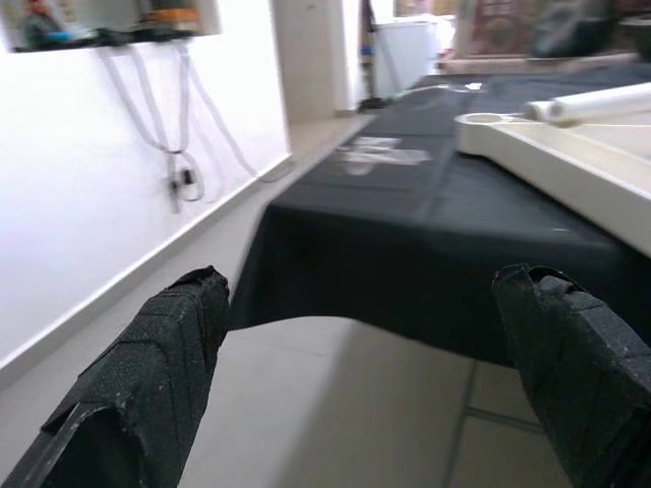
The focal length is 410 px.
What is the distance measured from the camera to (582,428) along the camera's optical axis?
72 mm

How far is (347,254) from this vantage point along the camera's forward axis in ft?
1.143

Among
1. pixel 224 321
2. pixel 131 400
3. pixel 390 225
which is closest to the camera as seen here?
pixel 131 400

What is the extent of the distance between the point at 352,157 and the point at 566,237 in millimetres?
260

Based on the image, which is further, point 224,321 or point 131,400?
point 224,321

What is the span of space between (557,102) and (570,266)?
226 millimetres

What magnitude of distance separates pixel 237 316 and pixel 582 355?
0.334 metres

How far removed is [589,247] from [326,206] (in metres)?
0.204

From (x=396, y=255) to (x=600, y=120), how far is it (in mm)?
278

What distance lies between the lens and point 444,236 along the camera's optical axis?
318 millimetres

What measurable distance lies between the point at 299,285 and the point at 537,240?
0.640 ft

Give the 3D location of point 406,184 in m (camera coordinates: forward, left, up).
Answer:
(0.407, -0.079, 0.055)

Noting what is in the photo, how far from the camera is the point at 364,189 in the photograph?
403mm

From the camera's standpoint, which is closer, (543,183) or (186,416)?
(186,416)

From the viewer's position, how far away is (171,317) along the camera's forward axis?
0.077 metres

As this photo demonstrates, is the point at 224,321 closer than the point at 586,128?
Yes

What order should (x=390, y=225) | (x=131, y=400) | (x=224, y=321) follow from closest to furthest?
(x=131, y=400), (x=224, y=321), (x=390, y=225)

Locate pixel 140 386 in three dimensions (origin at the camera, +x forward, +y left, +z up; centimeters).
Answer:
(6.2, 2.8, -2.2)

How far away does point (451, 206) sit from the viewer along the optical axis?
0.356 metres

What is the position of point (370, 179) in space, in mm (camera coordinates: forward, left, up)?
(427, -46, 63)

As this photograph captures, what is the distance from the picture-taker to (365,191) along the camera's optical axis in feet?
1.305

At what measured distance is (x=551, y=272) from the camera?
0.295 feet

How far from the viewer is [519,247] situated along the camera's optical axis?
299mm
